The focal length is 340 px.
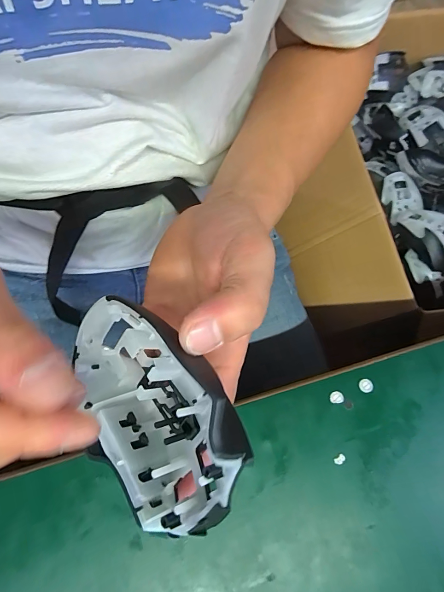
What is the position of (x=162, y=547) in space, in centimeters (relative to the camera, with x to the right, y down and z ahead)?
(-4.0, 17.0, 22.8)

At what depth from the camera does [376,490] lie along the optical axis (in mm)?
243

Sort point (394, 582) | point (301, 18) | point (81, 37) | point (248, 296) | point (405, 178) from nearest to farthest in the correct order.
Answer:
point (248, 296) < point (81, 37) < point (394, 582) < point (301, 18) < point (405, 178)

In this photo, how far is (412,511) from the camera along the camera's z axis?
0.785 feet

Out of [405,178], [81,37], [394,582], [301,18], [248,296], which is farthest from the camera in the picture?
[405,178]

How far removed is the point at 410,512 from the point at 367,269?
0.30 m

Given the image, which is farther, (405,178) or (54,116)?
(405,178)

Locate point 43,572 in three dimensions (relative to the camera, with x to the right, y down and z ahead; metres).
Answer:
(-0.118, 0.182, 0.222)

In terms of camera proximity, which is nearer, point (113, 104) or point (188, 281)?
point (188, 281)

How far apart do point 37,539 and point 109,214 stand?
0.25 metres

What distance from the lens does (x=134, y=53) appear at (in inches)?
8.32

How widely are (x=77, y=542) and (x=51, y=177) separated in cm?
25.7

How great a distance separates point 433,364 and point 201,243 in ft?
0.71

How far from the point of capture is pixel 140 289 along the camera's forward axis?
0.36 metres

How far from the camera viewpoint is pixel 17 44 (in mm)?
201

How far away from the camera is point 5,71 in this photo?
0.687ft

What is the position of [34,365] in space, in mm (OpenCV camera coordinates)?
(-72, 27, 130)

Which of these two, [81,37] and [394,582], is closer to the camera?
[81,37]

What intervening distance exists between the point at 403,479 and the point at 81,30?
1.200ft

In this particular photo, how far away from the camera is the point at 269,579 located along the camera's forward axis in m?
0.22

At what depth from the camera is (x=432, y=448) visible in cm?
25.3

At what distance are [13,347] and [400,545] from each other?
274 millimetres

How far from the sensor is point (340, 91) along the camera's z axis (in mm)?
287
